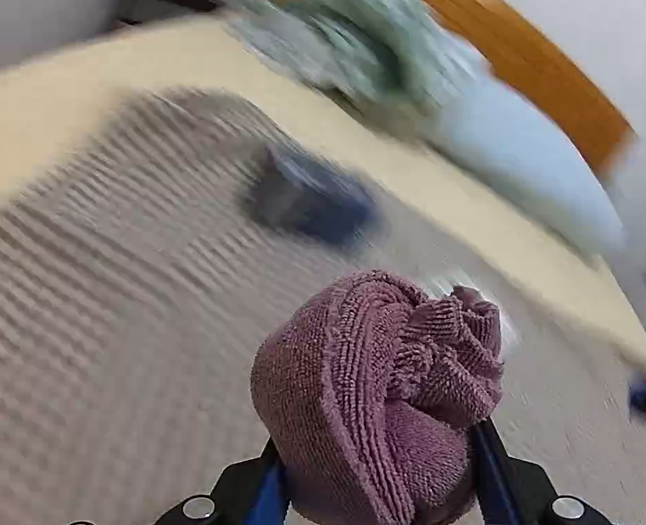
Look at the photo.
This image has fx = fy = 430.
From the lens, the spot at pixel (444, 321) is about 4.1 inches away.
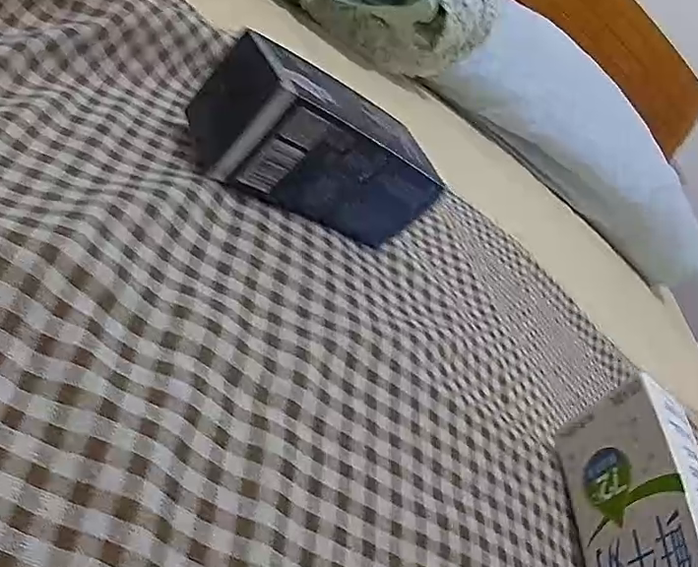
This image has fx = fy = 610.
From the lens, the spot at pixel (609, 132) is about 45.5 inches away.
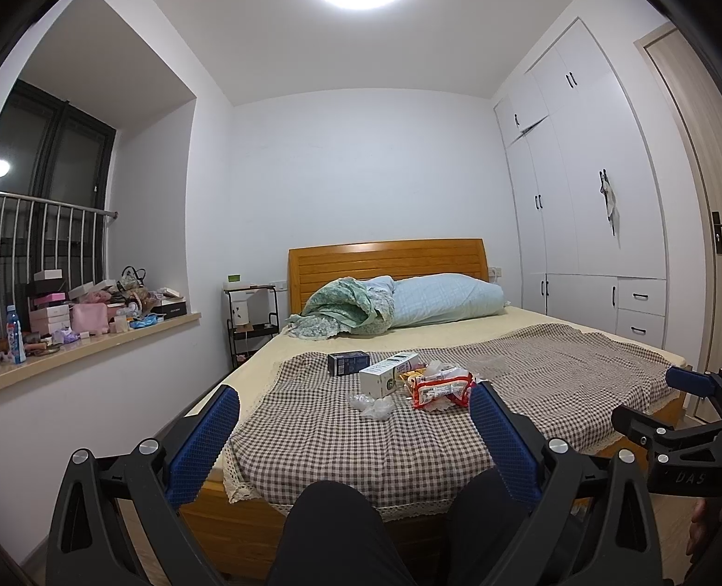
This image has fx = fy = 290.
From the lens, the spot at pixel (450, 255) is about 95.3 inches away.
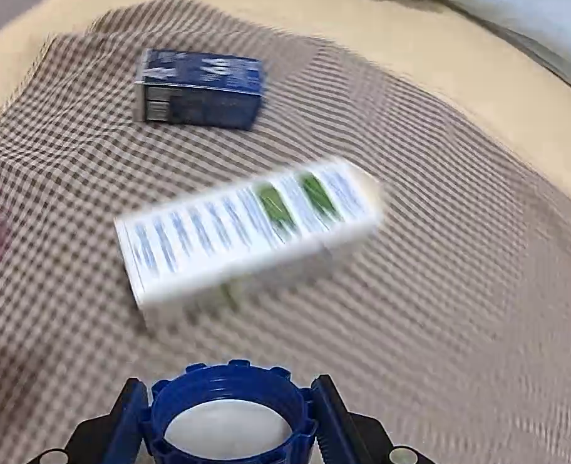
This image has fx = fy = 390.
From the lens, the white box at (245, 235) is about 10.3 inches away.
